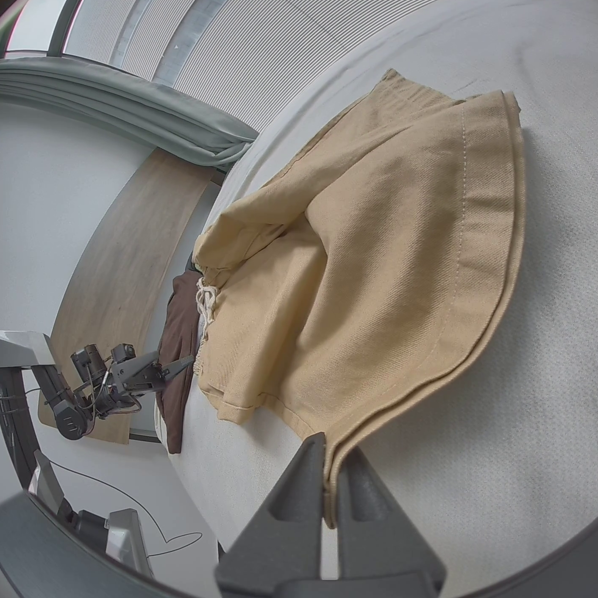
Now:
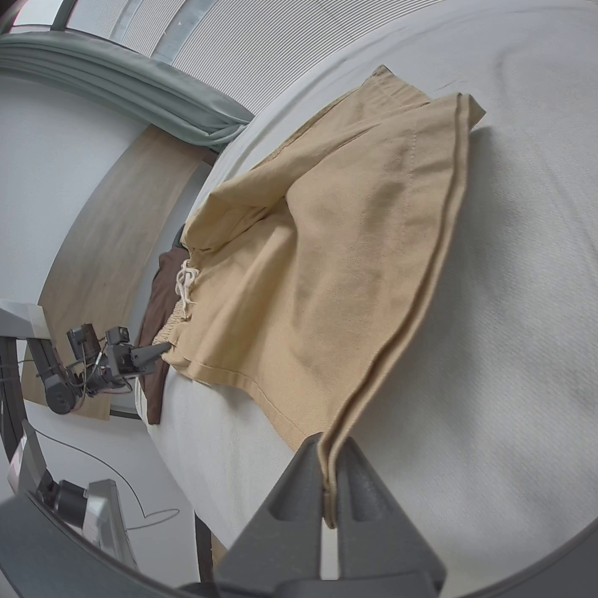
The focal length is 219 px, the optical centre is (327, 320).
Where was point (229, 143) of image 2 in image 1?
[236, 161]
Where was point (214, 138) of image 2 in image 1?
[221, 158]
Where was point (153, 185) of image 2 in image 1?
[163, 208]
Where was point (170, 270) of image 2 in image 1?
[184, 293]
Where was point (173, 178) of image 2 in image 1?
[183, 200]
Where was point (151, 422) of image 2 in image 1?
[171, 450]
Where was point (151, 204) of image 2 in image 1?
[163, 226]
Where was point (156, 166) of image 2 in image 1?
[165, 188]
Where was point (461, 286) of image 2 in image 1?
[527, 318]
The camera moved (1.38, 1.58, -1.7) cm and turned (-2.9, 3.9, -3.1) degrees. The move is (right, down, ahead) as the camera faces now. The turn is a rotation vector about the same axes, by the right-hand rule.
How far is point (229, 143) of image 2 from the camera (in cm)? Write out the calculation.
Match in image 1: (236, 161)
Lens distortion: too large to triangulate
Estimated depth ≈ 92.4 cm
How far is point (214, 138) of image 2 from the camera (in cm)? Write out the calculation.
Match in image 1: (221, 158)
Lens distortion: too large to triangulate
Estimated depth ≈ 89.1 cm
